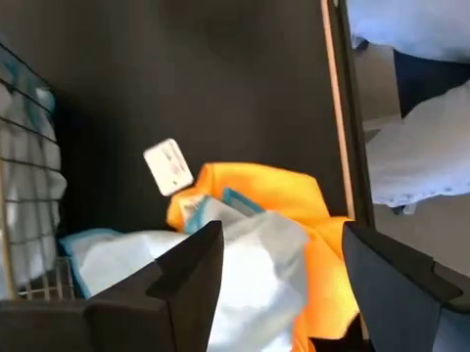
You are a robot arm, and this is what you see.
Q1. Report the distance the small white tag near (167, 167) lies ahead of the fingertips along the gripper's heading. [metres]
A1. 0.207 m more.

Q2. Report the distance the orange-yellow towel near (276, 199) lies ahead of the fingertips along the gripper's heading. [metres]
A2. 0.186 m more.

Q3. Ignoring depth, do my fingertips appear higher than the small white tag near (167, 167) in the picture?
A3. No.

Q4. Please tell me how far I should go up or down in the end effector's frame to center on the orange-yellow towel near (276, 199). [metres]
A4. Move the gripper 0.069 m down.

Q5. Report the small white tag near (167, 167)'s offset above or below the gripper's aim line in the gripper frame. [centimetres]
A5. Shift 4.3 cm down.

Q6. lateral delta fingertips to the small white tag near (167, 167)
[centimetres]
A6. It comes to 9.9 cm to the left.

